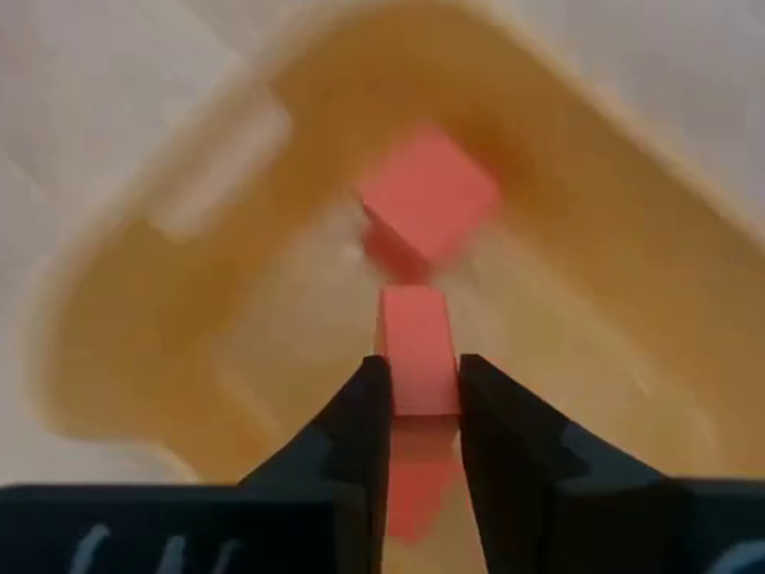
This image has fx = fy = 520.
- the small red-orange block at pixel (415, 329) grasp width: 0.6 inches
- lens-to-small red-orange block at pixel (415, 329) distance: 4.4 inches
